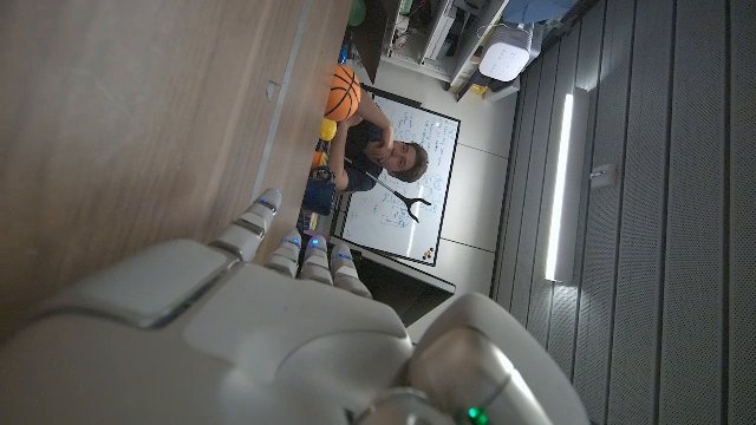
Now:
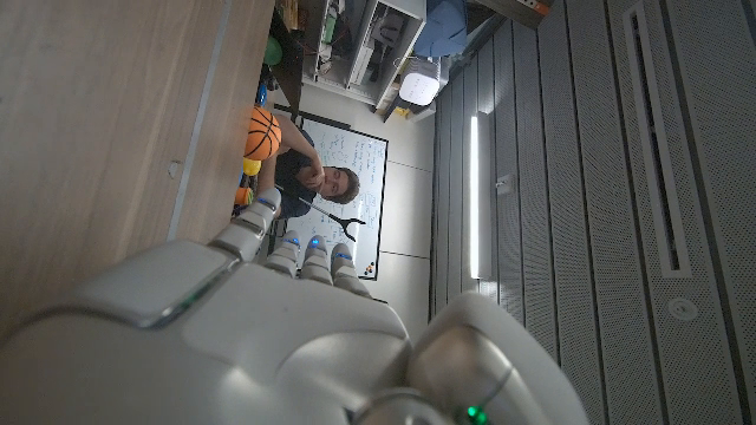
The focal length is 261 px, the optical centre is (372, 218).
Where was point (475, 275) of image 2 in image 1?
[550, 277]
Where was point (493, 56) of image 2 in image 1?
[603, 20]
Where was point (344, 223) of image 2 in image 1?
[408, 202]
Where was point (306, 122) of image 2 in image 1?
[377, 98]
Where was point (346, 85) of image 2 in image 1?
[420, 60]
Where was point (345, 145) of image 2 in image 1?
[414, 124]
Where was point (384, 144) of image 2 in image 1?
[456, 124]
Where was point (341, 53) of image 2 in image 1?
[419, 26]
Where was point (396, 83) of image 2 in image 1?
[476, 56]
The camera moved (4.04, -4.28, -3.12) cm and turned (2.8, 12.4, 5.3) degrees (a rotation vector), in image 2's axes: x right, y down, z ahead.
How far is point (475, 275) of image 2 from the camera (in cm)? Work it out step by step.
In image 1: (550, 277)
Lens distortion: small
With the camera's turn undone = (550, 277) rotated by (-2.8, -12.4, -5.3) degrees = (483, 271)
Shift in x = 483 - 475 = 8 px, too small to triangulate
Depth ≈ 190.4 cm
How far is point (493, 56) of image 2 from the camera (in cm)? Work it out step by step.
In image 1: (603, 20)
Lens distortion: small, but non-square pixels can throw off triangulation
Depth ≈ 231.5 cm
